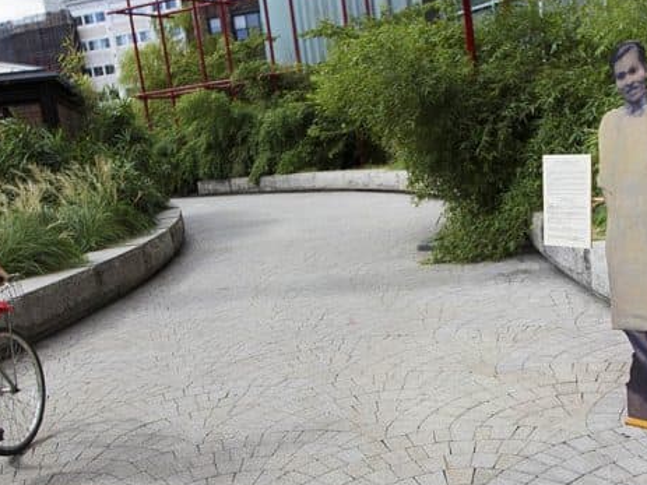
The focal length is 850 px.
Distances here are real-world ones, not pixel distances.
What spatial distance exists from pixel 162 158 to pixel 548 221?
17067mm

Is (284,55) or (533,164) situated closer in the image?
(533,164)

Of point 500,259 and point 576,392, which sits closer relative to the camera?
point 576,392

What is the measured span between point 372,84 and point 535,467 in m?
5.28

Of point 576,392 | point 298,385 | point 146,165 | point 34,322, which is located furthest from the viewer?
point 146,165

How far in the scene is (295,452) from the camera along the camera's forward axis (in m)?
4.38

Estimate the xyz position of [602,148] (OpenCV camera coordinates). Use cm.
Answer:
(135, -45, 400)

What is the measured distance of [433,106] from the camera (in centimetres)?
829

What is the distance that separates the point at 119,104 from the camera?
20793mm

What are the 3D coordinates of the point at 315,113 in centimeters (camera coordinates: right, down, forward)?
(-15, -282, 1891)

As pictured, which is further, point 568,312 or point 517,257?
point 517,257

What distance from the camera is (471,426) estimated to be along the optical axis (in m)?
4.37

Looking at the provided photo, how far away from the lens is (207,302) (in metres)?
8.38

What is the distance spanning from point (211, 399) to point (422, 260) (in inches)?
156

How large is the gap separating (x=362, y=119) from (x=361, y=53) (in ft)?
2.95

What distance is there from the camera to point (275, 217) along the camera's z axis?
1436 centimetres

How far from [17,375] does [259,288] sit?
3885mm

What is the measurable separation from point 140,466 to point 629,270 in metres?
2.68

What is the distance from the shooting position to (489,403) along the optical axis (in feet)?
15.3

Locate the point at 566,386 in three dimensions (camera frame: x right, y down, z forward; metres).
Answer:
(1.39, 0.82, 4.74)

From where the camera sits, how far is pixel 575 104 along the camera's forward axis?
790 cm

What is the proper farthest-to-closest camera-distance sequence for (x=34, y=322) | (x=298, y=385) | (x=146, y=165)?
(x=146, y=165)
(x=34, y=322)
(x=298, y=385)

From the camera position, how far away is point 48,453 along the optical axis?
16.0 ft
